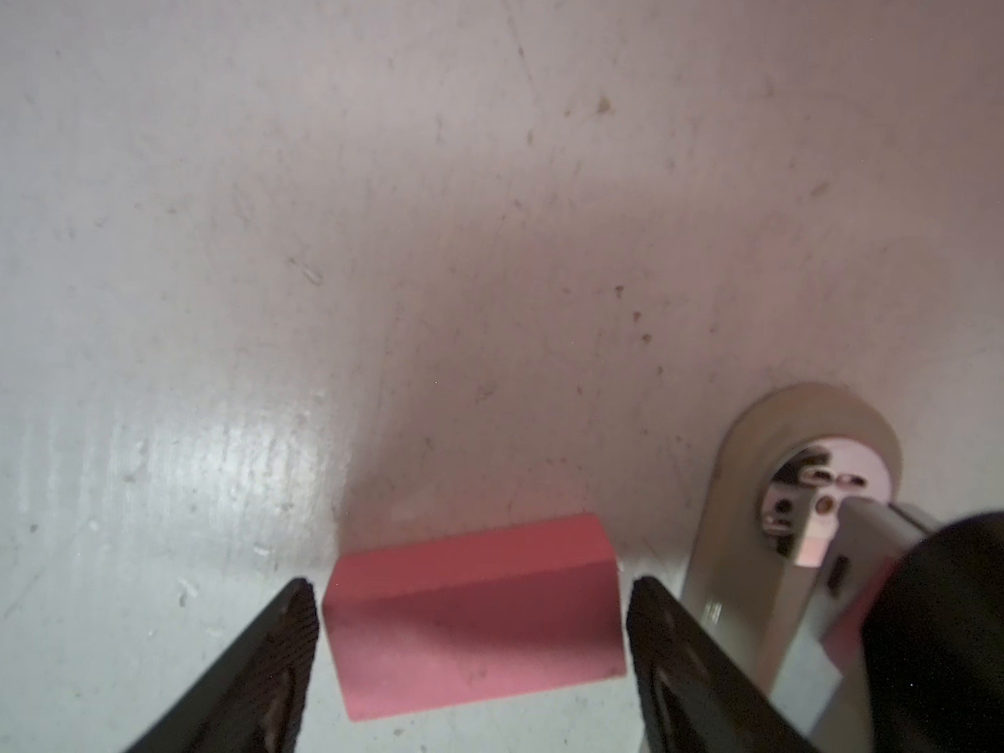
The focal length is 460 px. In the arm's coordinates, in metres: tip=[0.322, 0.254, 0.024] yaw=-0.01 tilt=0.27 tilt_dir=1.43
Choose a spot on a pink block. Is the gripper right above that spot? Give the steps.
Pink block: pixel (473, 631)
Spot straight below the gripper: (483, 603)
Offset right in the image ≈ -0.002 m
Offset up in the image ≈ -0.005 m
Image right, in the arm's axes = (cos(yaw), sin(yaw)) = (cos(-0.01), sin(-0.01)) = (1.000, -0.010)
Image up, in the arm's axes = (-sin(yaw), cos(yaw)) = (0.010, 1.000)
Move = offset right × image right + offset up × image up = -0.002 × (1.000, -0.010) + (-0.005) × (0.010, 1.000) = (-0.002, -0.005) m
Target = tip + move = (0.322, 0.254) + (-0.002, -0.005) = (0.320, 0.249) m
Distance to move = √((-0.002)² + (-0.005)²) = 0.005 m
Lined up (within 0.02 m)? 0.005 < 0.02, so yes
